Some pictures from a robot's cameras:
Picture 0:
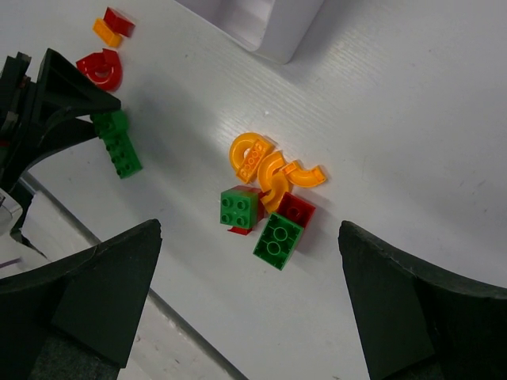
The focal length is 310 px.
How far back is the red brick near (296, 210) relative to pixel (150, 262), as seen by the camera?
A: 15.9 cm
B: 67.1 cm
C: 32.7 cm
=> A
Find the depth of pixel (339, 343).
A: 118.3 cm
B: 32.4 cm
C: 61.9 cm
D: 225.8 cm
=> B
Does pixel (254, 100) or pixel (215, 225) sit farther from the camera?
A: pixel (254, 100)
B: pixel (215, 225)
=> B
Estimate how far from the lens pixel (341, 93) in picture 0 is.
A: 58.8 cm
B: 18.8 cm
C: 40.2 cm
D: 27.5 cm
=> D
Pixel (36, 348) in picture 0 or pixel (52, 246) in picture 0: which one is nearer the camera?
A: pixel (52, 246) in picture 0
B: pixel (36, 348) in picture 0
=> B
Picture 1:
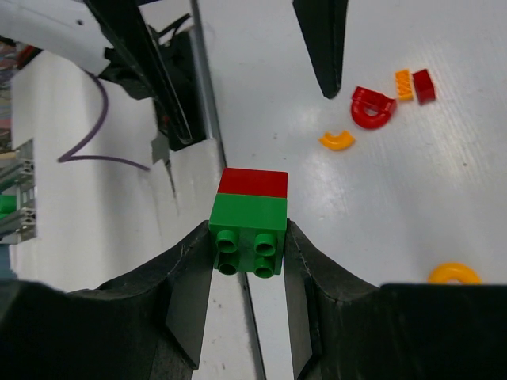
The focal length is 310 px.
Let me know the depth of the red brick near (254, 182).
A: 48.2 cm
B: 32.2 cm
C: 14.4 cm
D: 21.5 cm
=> C
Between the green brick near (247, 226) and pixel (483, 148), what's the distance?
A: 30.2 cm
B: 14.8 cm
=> A
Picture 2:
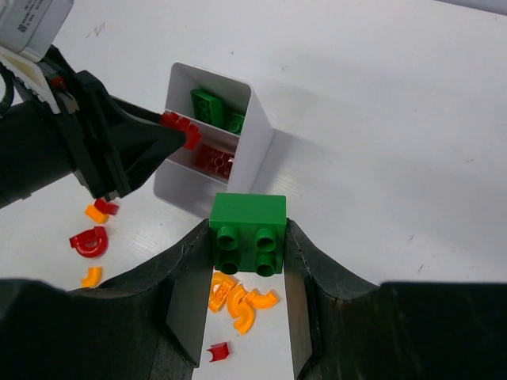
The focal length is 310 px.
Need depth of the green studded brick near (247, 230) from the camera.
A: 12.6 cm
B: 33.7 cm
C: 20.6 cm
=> A
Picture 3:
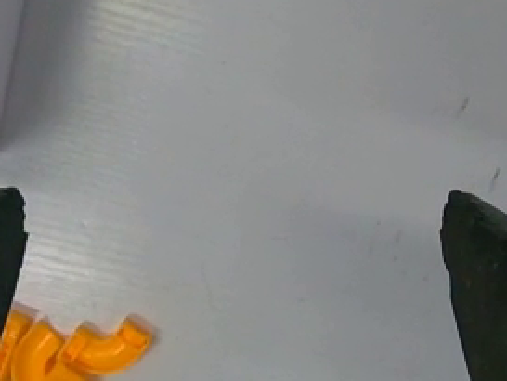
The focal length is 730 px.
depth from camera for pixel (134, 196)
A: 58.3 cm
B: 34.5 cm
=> B
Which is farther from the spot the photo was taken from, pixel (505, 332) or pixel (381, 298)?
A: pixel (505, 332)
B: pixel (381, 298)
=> B
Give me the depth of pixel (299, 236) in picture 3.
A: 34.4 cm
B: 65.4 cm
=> A
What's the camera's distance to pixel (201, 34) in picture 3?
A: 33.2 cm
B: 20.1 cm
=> A
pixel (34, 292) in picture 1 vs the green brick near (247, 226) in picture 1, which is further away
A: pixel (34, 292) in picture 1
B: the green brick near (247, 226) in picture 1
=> B
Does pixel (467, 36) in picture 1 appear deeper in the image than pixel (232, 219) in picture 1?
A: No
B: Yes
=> B
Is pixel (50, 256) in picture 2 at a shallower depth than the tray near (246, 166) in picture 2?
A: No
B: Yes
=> A
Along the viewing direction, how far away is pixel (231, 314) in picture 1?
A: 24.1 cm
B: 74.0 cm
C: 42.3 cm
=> C
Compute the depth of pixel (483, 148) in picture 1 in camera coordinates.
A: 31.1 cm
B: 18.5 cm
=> A
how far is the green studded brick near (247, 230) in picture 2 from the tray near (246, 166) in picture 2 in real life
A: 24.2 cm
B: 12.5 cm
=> A
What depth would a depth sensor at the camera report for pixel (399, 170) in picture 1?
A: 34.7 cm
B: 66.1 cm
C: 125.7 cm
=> A
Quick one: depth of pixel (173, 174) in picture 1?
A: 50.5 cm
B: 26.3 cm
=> A
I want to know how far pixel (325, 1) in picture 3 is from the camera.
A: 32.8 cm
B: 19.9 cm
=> A
